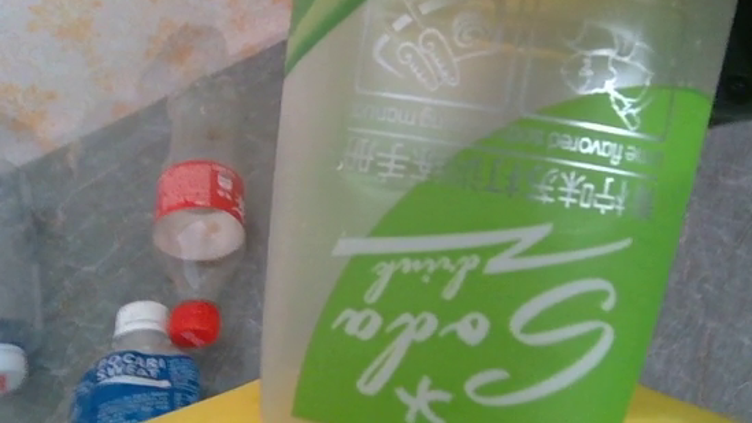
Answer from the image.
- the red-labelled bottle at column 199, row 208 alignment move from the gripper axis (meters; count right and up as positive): (-0.163, -0.096)
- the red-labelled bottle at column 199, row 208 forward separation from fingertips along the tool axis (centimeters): 25.3
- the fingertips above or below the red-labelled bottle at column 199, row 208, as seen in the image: below
